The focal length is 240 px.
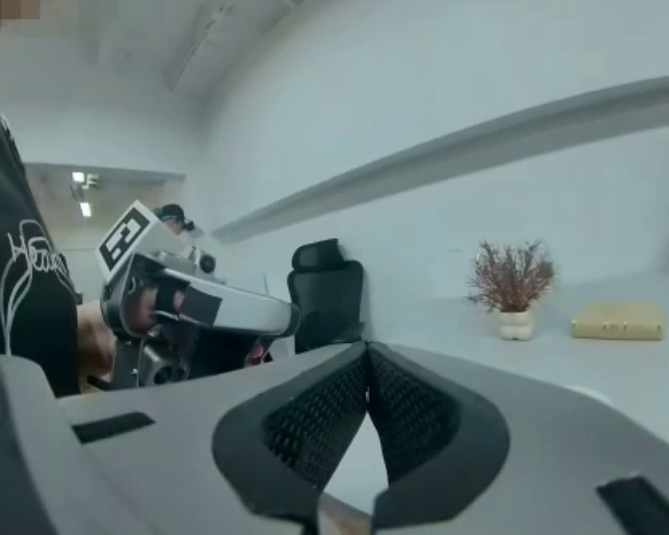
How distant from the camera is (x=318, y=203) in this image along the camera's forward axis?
157.6 centimetres

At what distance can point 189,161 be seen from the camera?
242.1 cm

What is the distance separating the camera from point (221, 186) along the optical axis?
2.182 meters

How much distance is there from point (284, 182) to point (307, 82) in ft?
2.250

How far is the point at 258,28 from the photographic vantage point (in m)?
1.551

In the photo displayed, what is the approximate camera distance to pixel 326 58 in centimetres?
119.1

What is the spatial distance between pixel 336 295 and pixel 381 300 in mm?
264

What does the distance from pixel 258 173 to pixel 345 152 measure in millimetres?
848

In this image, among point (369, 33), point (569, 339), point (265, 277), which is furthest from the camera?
point (265, 277)

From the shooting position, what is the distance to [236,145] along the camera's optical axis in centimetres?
195.9

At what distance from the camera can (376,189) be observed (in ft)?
4.186

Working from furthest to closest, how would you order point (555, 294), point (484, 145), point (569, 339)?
point (484, 145) → point (555, 294) → point (569, 339)

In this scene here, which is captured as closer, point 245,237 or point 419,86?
point 419,86

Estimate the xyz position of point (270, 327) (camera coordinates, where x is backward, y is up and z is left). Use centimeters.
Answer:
(-16.3, -4.0, 4.3)

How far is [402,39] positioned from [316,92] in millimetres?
611

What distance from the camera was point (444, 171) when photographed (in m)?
1.016

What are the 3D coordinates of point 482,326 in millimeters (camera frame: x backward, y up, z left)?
(-703, -205, -469)

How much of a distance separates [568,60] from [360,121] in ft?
3.264

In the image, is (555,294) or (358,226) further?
(358,226)

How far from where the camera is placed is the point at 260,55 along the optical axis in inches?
64.96

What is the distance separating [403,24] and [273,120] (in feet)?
3.616

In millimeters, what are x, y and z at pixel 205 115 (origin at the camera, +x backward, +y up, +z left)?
(-2447, 1740, 1605)

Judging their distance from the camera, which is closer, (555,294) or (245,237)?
(555,294)
